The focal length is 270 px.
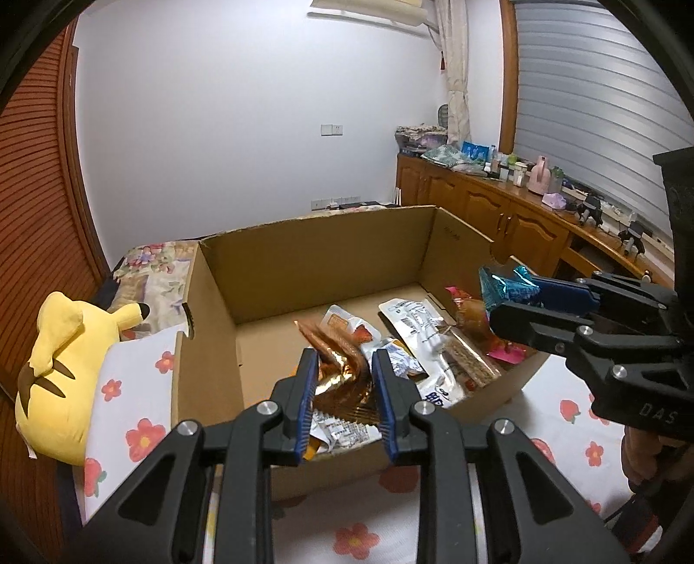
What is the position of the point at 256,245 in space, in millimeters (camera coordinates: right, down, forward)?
(-97, -46, 278)

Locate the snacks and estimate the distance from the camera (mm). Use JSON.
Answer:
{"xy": [438, 347], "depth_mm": 265}

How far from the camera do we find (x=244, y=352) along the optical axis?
28.6 centimetres

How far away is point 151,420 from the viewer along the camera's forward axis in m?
0.20

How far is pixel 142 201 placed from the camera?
1.45m

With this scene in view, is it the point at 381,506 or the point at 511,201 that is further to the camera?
the point at 511,201

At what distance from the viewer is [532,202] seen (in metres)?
1.06

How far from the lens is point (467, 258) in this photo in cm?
29.8

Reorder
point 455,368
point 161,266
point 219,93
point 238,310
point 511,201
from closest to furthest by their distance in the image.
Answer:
point 455,368, point 238,310, point 161,266, point 511,201, point 219,93

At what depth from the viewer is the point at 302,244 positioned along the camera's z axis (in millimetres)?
298

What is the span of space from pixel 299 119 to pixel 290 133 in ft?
0.38

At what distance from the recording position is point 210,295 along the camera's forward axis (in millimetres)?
241

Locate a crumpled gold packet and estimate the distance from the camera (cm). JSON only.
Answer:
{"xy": [343, 373], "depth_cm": 10.7}

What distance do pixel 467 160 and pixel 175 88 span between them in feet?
6.81

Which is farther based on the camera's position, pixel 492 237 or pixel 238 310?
pixel 492 237

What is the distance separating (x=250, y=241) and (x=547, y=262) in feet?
4.45

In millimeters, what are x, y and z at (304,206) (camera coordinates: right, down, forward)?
(-318, -645, 2030)

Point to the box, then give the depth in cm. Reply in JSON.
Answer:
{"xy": [208, 347], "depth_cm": 19.3}

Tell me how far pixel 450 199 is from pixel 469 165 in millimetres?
280

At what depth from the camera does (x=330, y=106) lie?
5.325 ft
